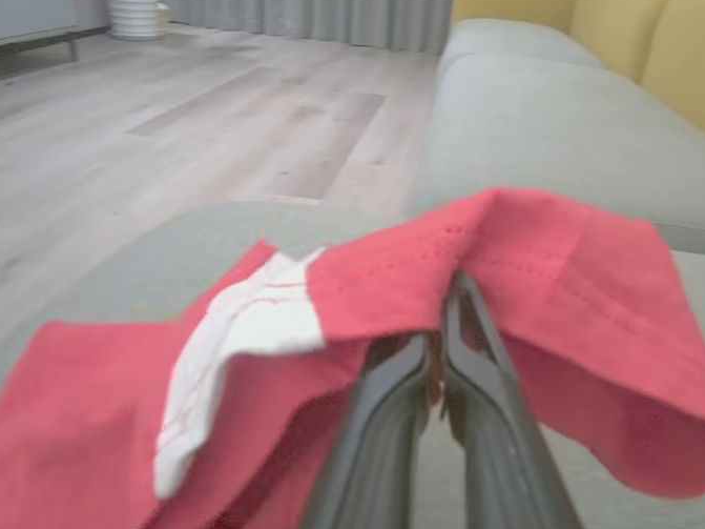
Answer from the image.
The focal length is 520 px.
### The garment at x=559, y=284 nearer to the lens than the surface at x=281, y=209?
Yes

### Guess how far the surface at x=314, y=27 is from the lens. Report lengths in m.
I'd estimate 3.703 m.

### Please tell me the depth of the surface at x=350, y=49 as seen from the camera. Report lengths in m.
I'd estimate 3.452 m.

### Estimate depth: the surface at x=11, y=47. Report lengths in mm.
Roughly 2634 mm from the viewpoint.

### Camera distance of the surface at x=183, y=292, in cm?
Close to 38.0 cm.

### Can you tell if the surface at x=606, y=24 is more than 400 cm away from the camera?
No

